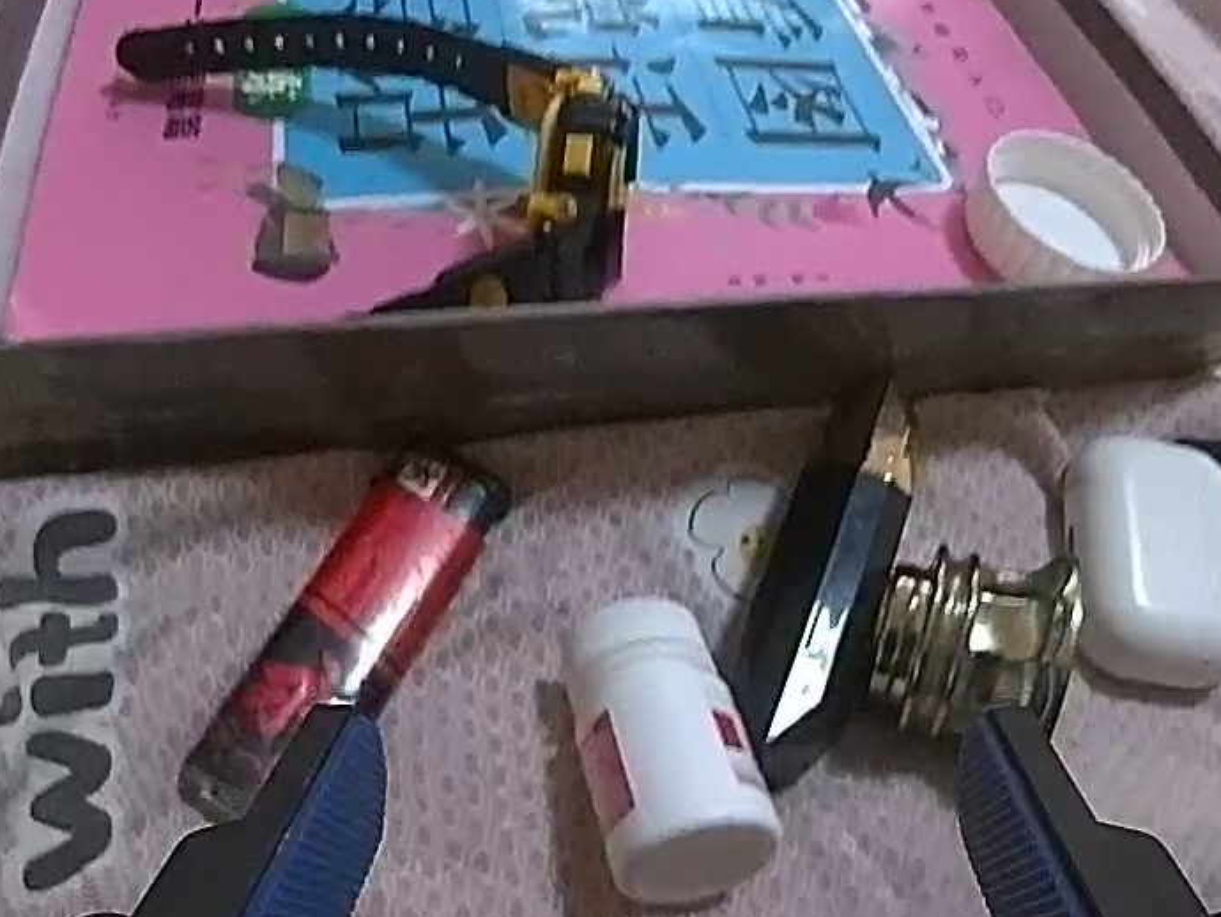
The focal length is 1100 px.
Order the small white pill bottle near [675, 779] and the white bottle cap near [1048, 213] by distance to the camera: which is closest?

small white pill bottle

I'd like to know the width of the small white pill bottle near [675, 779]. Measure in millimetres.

26

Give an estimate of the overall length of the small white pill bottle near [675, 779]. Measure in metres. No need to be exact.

0.05

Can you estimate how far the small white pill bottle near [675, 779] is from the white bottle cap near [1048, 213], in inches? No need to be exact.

7

